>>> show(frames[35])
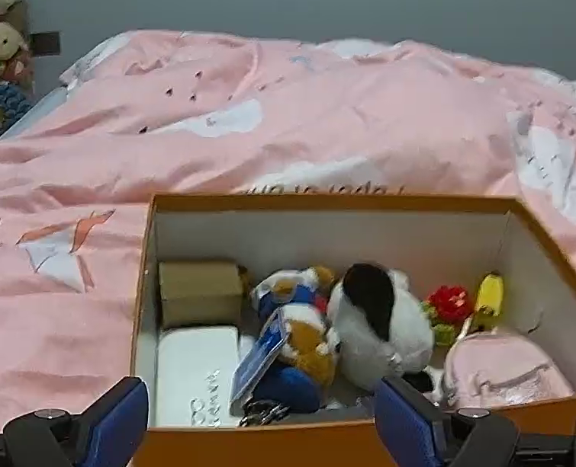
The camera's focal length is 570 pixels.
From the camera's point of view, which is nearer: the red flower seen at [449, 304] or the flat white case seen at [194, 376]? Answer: The flat white case is the nearer one.
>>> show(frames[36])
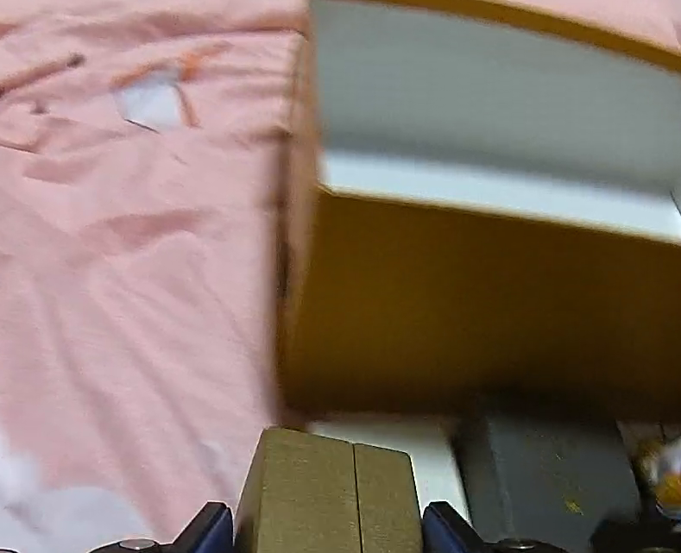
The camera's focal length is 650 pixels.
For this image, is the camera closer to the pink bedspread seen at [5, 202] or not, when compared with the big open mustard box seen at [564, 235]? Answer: No
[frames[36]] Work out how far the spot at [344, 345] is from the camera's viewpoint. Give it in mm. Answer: Estimated at 247 mm.
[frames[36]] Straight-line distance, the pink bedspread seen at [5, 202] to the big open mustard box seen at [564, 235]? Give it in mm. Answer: My estimate is 246 mm.
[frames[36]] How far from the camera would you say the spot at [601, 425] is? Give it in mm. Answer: Roughly 262 mm.
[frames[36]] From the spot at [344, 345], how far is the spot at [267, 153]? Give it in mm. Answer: I'd say 182 mm.
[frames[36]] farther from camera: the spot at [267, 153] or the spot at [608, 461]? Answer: The spot at [267, 153], by depth.
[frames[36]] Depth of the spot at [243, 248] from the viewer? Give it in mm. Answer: Around 323 mm.
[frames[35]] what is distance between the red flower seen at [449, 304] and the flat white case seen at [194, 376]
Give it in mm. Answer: About 200 mm.
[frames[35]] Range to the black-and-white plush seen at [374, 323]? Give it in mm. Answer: I'd say 368 mm.
